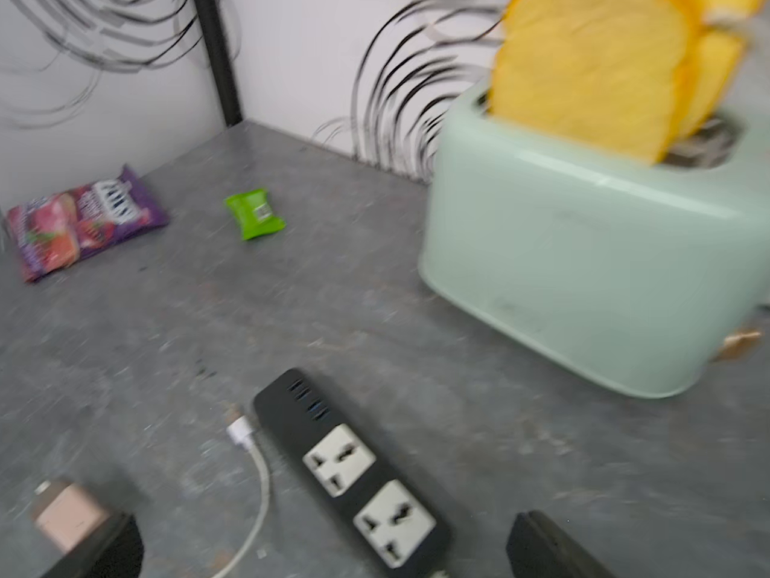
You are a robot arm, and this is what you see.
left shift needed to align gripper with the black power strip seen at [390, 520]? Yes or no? No.
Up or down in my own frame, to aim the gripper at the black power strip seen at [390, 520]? Down.
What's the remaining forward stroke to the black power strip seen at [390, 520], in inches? Roughly 4.0 in.
